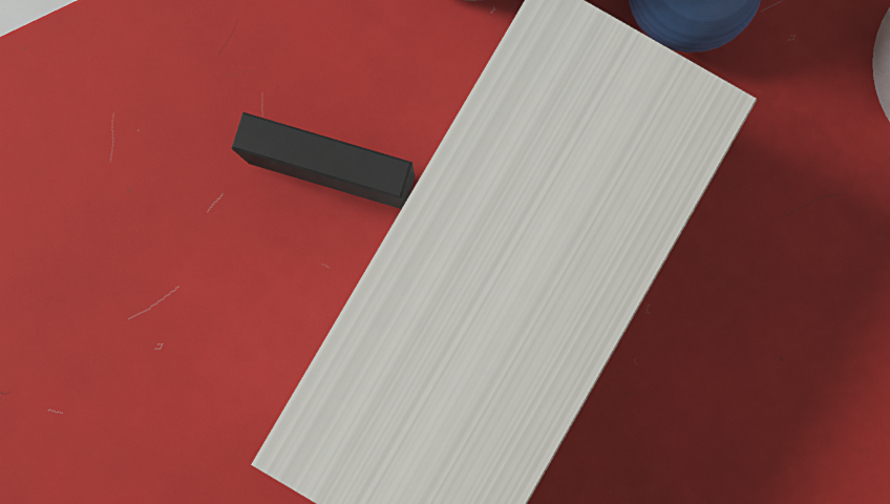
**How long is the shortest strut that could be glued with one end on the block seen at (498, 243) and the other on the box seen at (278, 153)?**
Around 0.006 metres

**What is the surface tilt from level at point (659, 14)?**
Around 62°

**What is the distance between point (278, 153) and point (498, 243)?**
Around 0.087 metres

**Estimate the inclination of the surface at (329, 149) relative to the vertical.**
Around 90°

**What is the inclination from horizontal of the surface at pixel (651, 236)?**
Around 0°

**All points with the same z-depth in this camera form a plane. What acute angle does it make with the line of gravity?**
Around 86°

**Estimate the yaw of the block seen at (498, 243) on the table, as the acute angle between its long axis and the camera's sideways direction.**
Around 60°

